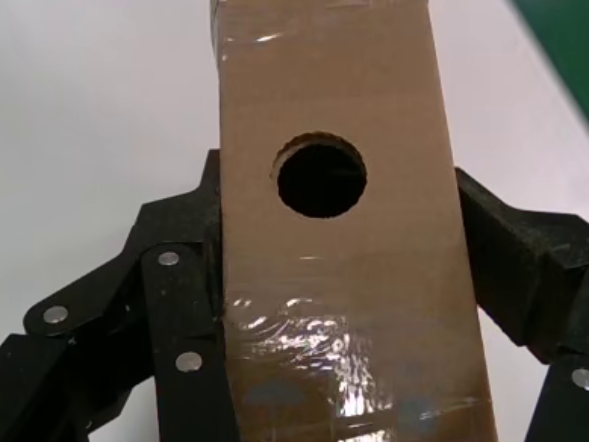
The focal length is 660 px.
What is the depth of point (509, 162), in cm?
42.7
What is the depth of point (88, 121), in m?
0.396
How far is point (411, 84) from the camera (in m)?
0.142
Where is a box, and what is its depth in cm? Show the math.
Position in the image: (327, 55)
Edges: (222, 188), (450, 152)
Apparent size = sqrt((450 - 222)**2 + (188 - 152)**2) = 231 px
Real size ~ 4.7 cm
Depth = focal length * real size / apparent size = 660 * 4.7 / 231 = 13.4 cm
